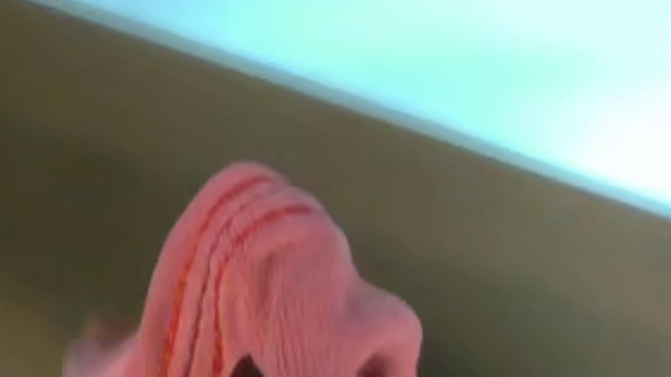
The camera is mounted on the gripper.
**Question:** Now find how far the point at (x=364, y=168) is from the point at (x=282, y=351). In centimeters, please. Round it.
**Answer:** 67 centimeters.

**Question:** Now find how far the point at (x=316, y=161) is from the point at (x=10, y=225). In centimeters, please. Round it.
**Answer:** 28 centimeters.

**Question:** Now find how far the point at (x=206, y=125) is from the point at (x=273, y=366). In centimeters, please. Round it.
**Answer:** 66 centimeters.

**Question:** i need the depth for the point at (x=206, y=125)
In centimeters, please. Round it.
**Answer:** 73 centimeters.

